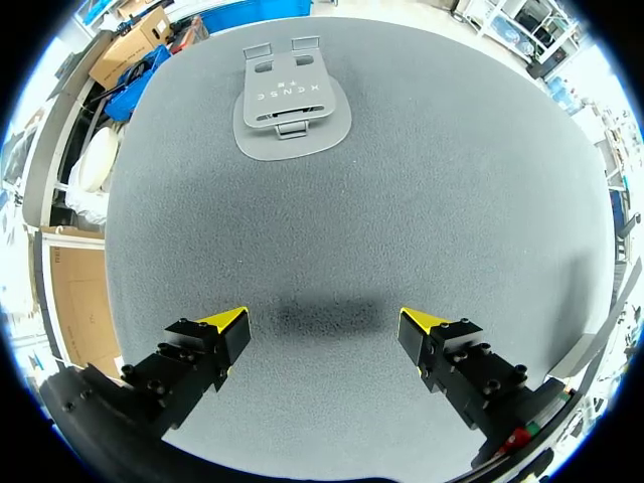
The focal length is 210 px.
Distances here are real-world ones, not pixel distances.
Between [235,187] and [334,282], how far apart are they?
0.084m

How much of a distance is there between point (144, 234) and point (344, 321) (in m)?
0.158

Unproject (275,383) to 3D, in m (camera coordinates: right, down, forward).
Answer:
(-0.032, 0.098, 0.114)

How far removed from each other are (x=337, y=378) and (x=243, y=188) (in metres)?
0.136

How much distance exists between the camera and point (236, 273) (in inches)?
4.70

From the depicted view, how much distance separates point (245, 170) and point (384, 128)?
9.8cm

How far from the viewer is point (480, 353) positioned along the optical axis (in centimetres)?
5.4

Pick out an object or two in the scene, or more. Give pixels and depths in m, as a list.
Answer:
- grey metal phone stand [291,100]: 0.112 m

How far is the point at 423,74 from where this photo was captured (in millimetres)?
136

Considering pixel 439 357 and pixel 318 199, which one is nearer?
pixel 439 357

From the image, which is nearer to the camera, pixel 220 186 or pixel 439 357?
pixel 439 357

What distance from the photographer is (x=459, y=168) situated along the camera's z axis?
12.8cm

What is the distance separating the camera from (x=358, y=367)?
0.380ft

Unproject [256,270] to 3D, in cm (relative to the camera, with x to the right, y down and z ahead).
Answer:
(-4.0, 2.0, 12.0)

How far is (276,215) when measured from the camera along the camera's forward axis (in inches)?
4.83

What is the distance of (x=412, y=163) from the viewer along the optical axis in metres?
0.128

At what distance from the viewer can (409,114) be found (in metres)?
0.131

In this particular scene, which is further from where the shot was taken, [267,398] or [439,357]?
[267,398]
